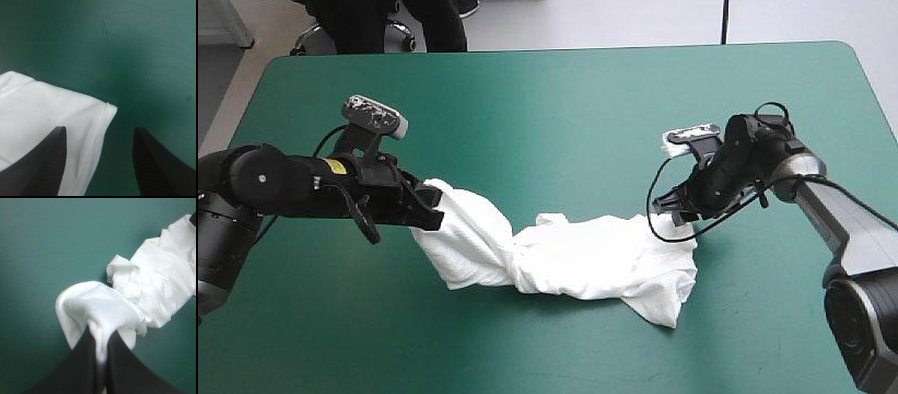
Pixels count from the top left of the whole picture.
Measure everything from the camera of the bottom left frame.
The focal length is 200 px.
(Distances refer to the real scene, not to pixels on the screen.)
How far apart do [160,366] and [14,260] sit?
30.4cm

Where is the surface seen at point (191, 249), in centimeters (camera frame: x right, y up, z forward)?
(17.3, 8.6, 37.1)

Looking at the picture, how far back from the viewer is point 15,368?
307mm

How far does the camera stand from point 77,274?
0.359m

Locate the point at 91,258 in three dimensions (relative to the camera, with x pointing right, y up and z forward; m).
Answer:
(-0.013, 0.070, 0.372)

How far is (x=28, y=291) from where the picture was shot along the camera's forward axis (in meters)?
0.338

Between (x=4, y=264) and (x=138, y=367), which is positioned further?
(x=4, y=264)

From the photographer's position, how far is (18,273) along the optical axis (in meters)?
0.343

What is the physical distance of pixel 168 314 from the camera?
332 mm

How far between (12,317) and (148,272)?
0.766ft

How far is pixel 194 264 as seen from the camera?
35.7 centimetres

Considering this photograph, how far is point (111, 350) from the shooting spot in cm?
8.8

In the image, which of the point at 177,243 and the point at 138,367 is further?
the point at 177,243

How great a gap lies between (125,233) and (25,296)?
223 millimetres

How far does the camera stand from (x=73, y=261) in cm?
36.4

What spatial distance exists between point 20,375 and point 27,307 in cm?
10.1
